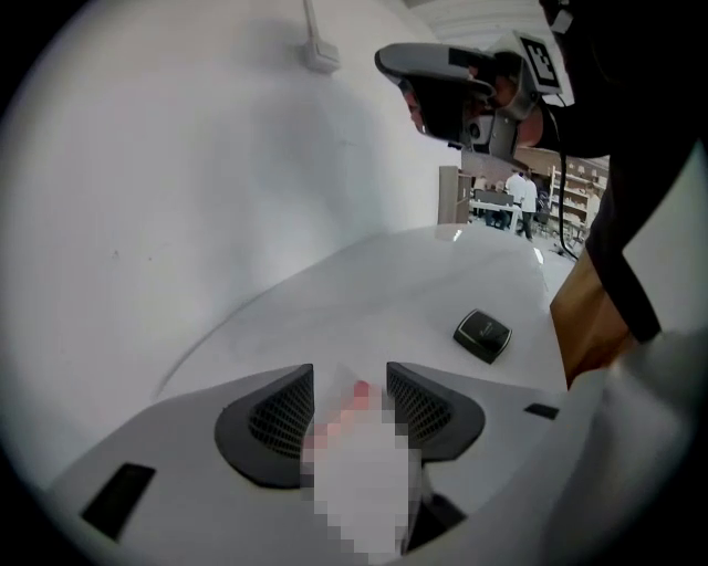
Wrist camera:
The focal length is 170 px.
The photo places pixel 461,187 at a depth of 1.057 metres.
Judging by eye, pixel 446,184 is 0.950 metres from the camera.
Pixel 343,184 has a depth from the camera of 0.443 metres.
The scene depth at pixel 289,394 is 0.078 metres.
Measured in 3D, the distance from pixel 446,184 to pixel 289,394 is 1.325 metres.
